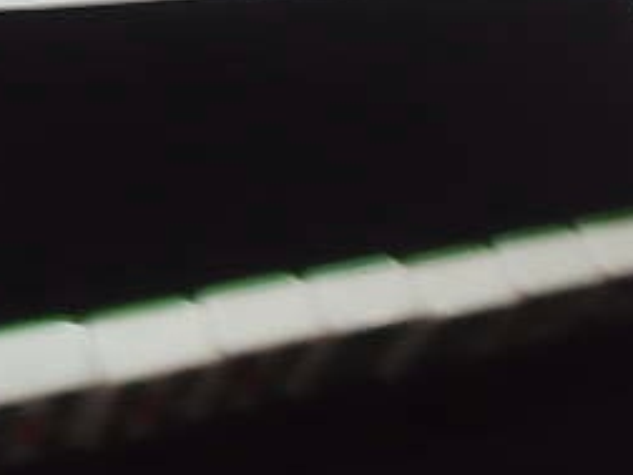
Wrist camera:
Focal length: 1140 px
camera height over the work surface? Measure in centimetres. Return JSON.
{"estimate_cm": 29.9}

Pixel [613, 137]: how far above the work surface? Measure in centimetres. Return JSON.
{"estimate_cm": 0.0}

